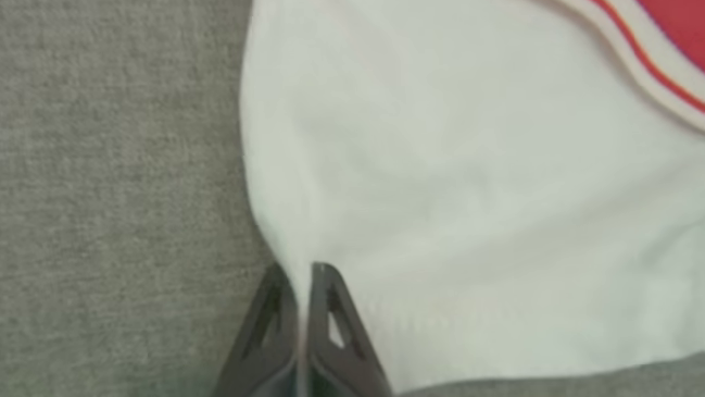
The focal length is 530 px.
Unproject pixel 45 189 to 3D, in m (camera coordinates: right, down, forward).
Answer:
(-0.056, -0.002, 0.091)

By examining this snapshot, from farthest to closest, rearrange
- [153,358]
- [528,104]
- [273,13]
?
[528,104], [273,13], [153,358]

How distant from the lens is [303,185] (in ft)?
0.364

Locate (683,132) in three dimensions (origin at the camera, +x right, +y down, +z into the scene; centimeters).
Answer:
(8.7, -1.7, 15.1)

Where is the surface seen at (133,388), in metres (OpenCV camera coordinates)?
(-0.040, 0.034, 0.090)

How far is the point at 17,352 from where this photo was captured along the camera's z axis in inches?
3.29

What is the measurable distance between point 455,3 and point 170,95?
72 millimetres

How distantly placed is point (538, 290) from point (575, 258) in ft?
0.042

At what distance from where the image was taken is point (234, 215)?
103 mm

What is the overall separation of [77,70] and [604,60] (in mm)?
127

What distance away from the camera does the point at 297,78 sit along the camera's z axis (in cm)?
11.4

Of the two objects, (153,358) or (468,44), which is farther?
(468,44)

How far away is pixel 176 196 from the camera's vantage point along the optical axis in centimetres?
9.9

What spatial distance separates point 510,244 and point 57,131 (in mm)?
99

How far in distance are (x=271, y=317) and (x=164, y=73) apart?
0.173ft

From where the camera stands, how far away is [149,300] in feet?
0.307

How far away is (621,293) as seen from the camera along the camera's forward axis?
13.3cm

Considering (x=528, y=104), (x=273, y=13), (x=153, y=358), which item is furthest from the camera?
(x=528, y=104)

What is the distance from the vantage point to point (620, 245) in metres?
0.135

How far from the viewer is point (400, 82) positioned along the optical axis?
123mm

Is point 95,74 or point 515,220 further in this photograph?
point 515,220

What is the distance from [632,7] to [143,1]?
0.393ft
